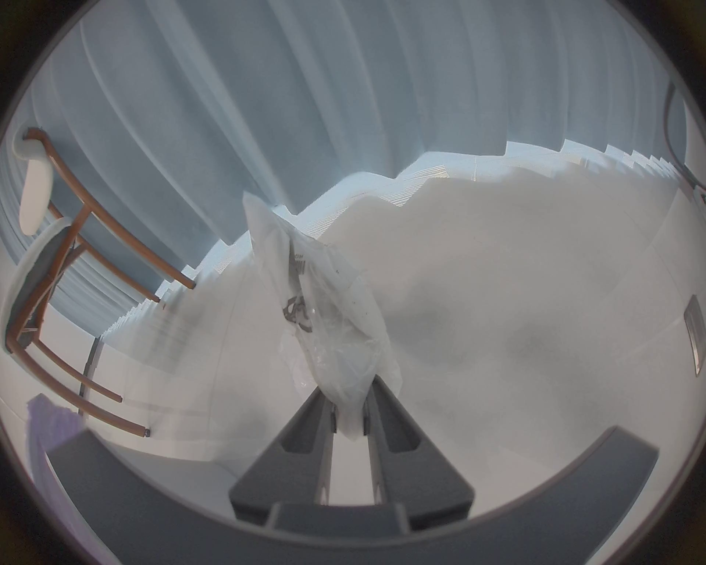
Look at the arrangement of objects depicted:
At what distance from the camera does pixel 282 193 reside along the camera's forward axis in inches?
13.23

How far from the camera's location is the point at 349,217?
377mm

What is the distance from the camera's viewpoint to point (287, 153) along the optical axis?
0.30m

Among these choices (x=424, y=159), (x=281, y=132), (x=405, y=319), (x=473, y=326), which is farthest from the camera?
(x=424, y=159)

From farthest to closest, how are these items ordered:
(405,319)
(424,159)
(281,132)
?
(424,159) > (281,132) > (405,319)

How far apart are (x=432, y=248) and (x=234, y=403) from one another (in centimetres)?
36.8

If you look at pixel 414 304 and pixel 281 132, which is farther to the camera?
pixel 281 132

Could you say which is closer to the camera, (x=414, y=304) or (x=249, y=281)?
(x=414, y=304)

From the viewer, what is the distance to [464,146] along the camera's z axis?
30.7 cm

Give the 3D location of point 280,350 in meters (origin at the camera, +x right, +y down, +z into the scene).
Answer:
(-0.100, 0.094, 0.247)

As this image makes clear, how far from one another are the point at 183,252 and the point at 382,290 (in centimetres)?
56.7

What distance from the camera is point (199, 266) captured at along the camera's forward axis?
1.587 feet

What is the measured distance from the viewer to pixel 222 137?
0.968ft

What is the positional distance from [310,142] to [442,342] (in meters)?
0.40

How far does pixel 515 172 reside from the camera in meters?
0.29

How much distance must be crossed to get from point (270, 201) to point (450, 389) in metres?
0.53

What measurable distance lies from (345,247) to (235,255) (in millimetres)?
353

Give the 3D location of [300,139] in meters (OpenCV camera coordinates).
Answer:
(-0.097, -0.268, 0.300)

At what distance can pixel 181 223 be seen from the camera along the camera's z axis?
39.8cm

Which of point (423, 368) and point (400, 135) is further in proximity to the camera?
point (400, 135)

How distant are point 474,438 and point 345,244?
0.32 m

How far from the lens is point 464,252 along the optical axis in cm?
23.4

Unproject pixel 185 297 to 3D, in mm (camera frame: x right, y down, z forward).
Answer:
(-522, 46, 479)
